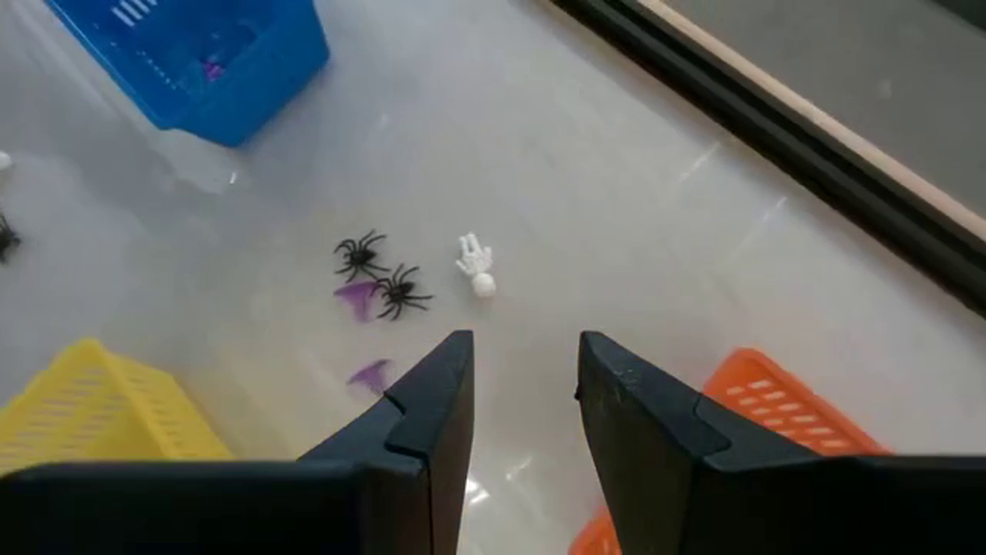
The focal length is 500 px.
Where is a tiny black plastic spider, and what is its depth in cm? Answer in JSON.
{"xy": [361, 255], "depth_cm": 28.9}
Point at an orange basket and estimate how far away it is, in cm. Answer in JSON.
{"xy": [751, 386], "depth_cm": 21.8}
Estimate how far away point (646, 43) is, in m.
0.29
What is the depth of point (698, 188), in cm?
27.4
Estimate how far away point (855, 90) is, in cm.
111.7
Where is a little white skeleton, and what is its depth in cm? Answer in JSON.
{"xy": [473, 264], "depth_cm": 27.1}
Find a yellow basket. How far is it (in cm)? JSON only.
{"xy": [103, 409], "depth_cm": 26.7}
